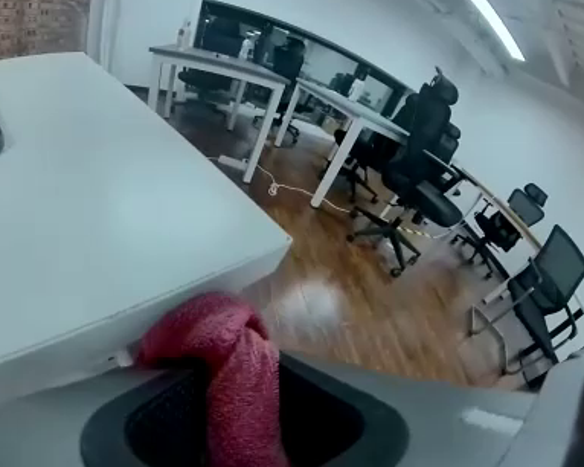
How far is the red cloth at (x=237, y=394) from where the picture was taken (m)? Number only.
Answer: 0.07
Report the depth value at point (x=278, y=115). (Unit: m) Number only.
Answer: 2.97
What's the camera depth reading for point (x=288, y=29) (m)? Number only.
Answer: 2.59
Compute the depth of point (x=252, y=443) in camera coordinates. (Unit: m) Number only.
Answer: 0.07
